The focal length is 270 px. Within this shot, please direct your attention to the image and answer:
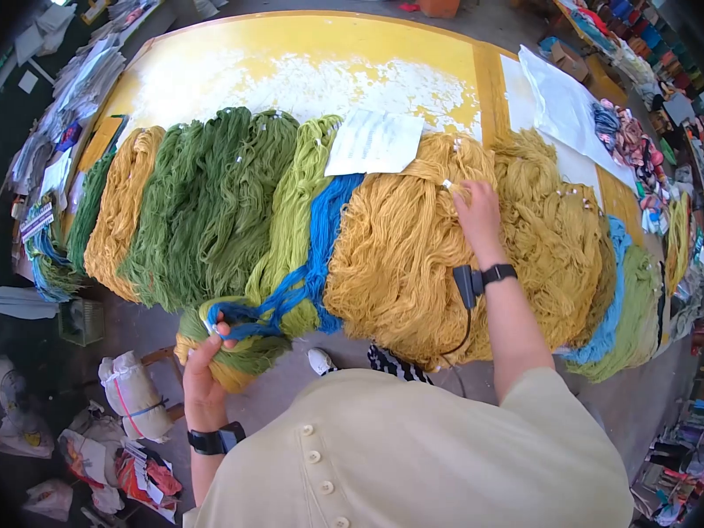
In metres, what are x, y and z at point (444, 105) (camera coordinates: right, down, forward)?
(0.289, -0.501, 0.712)

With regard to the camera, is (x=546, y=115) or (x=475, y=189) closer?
(x=475, y=189)

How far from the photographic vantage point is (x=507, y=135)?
0.708 meters

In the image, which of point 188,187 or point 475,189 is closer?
point 475,189

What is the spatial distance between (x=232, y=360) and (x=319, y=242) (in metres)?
0.333

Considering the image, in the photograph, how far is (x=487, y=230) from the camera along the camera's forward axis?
40.6 centimetres

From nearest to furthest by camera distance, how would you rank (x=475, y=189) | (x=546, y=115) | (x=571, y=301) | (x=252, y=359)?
(x=252, y=359) < (x=475, y=189) < (x=571, y=301) < (x=546, y=115)

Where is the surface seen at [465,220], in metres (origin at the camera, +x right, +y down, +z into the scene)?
(0.195, -0.075, 0.435)

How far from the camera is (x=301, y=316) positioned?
55.6 cm

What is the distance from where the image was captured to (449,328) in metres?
0.550

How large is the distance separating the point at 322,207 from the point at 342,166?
10.4 centimetres

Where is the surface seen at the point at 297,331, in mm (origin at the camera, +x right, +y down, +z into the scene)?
(-120, 147, 575)

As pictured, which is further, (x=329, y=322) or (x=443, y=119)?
(x=443, y=119)

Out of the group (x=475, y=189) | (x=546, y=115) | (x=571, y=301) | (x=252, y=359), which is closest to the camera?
(x=252, y=359)

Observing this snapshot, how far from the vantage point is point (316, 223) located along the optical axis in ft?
1.914

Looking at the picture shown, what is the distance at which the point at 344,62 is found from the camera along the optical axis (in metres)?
0.722

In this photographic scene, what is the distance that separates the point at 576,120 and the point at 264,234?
1.322 meters

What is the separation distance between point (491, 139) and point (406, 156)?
0.395m

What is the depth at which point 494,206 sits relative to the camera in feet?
1.368

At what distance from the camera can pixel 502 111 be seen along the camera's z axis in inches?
28.45

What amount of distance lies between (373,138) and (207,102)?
1.974ft

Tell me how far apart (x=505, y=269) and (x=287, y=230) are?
0.446 metres

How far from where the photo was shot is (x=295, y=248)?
57.1 centimetres
